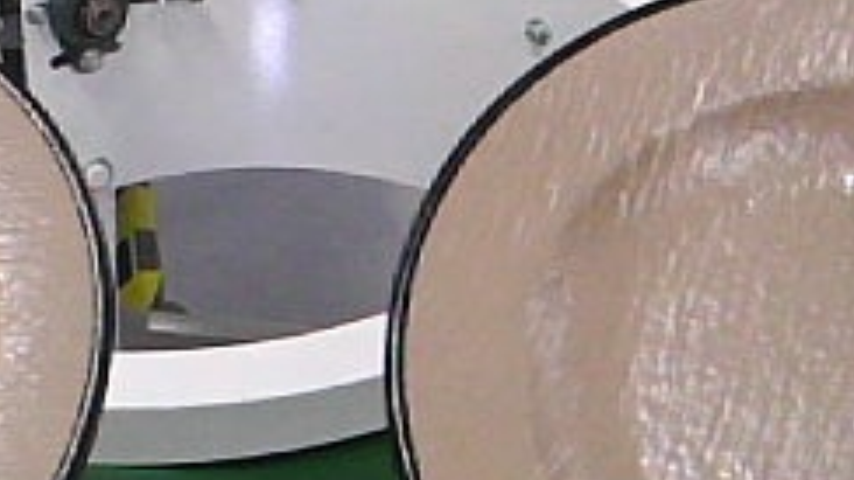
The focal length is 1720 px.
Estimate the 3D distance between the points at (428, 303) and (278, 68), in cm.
93.7
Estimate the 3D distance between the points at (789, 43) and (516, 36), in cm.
79.0
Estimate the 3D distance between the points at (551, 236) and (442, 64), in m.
0.867
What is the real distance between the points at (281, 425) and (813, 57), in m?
0.387
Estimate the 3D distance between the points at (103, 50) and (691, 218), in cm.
88.1
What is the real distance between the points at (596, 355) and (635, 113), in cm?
6.4
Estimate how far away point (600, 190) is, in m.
0.430
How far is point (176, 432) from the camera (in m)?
0.763
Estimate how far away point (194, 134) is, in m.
1.357
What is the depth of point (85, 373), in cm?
41.7
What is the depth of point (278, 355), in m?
0.787
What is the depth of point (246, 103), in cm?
134.9
